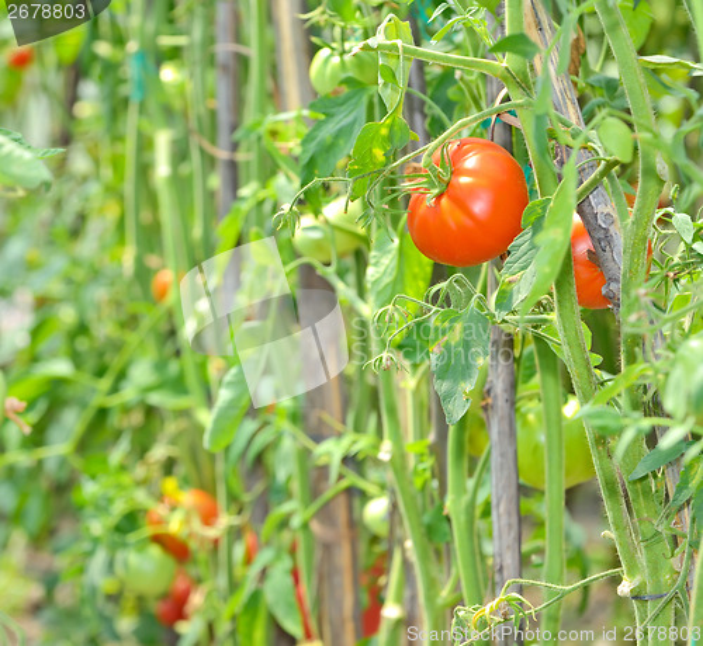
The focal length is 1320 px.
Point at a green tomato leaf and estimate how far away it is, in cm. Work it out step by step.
Position in the image: (457, 357)
Opposite edges: (450, 423), (467, 308)
Apparent span = √((467 - 450)² + (423 - 308)²) = 116 px
Physical span ≈ 6.4 cm
Distance from the camera = focal length · physical span / apparent span = 1320 · 6.4 / 116 = 72.8 cm
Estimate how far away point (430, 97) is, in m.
0.979
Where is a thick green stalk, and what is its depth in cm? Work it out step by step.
Position in the image: (553, 476)
Opposite edges: (542, 339), (553, 642)
Apparent span = √((553 - 542)² + (642 - 339)²) = 303 px
Physical span ≈ 19.5 cm
Distance from the camera = focal length · physical span / apparent span = 1320 · 19.5 / 303 = 85.0 cm
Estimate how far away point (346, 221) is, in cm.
108.4
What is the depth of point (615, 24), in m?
0.655
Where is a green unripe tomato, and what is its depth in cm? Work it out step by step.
Position in the image: (537, 440)
Opposite edges: (518, 409), (585, 480)
Apparent span = √((585 - 518)² + (480 - 409)²) = 98 px
Physical span ≈ 7.3 cm
Distance from the camera = focal length · physical span / apparent span = 1320 · 7.3 / 98 = 98.3 cm
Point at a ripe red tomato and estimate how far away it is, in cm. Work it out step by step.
Position in the image: (471, 205)
Opposite edges: (436, 260), (506, 150)
Apparent span = √((506 - 436)² + (260 - 150)²) = 130 px
Physical span ≈ 7.4 cm
Distance from the camera = focal length · physical span / apparent span = 1320 · 7.4 / 130 = 75.1 cm
